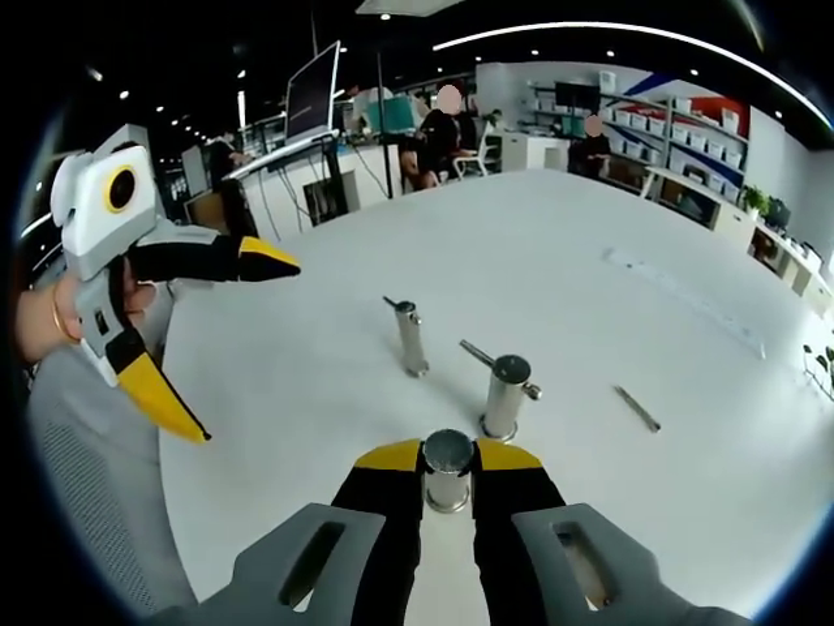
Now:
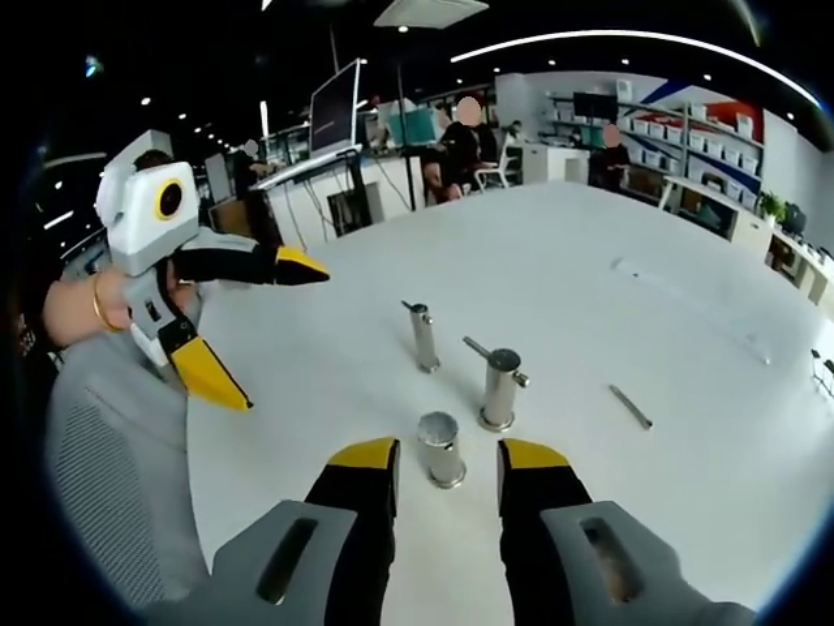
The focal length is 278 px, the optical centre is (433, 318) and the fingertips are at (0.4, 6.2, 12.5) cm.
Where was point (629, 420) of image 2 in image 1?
[637, 423]
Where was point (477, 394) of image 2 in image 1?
[476, 403]
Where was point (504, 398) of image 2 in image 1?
[508, 408]
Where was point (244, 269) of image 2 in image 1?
[206, 265]
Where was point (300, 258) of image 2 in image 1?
[266, 250]
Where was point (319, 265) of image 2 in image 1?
[289, 257]
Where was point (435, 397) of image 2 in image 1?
[427, 405]
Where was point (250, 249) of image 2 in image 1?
[211, 241]
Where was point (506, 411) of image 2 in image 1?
[509, 421]
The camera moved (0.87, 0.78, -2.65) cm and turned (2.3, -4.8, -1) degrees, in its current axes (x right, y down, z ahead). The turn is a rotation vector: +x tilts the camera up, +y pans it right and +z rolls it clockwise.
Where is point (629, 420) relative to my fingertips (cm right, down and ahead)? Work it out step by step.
In image 1: (637, 423)
Lens distortion: too large to triangulate
Estimated depth ≈ 16.8 cm
Right of the camera ≈ 15.5 cm
Down from the camera ≈ 8.0 cm
From the fingertips = (right, down, depth) − fingertips = (15.5, 8.0, 16.8) − (0.4, 6.2, 12.5) = (15.1, 1.8, 4.3) cm
Would the fingertips close on that exact spot? no
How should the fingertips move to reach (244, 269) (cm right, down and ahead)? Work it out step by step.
In image 1: (206, 265)
Lens distortion: too large to triangulate
Estimated depth ≈ 17.9 cm
Right of the camera ≈ -14.9 cm
Down from the camera ≈ -3.9 cm
From the fingertips = (right, down, depth) − fingertips = (-14.9, -3.9, 17.9) − (0.4, 6.2, 12.5) = (-15.3, -10.1, 5.4) cm
Would the fingertips close on that exact spot? no
